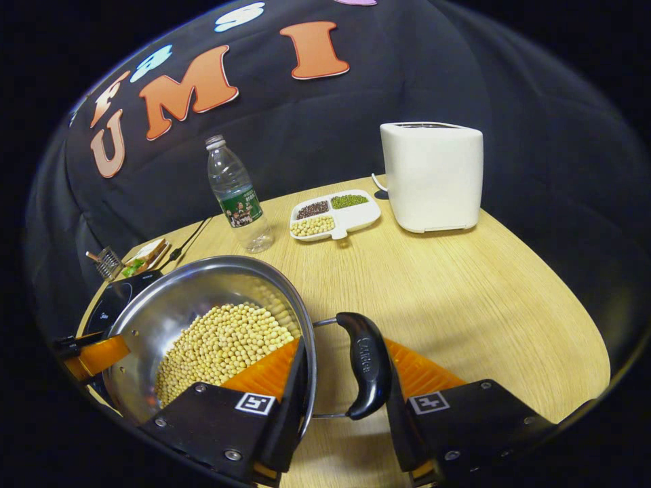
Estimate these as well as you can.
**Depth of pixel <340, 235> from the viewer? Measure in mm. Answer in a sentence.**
The camera is separated from pixel <340, 235> by 293 mm.

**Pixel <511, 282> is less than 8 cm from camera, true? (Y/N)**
N

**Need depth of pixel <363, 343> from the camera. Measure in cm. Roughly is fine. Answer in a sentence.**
The depth of pixel <363, 343> is 11 cm.

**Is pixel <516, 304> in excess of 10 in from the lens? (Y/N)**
N

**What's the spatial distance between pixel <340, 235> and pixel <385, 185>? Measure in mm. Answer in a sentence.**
The vector from pixel <340, 235> to pixel <385, 185> has a length of 232 mm.

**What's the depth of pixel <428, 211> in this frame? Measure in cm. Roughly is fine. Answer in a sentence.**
Pixel <428, 211> appears at a camera distance of 24 cm.

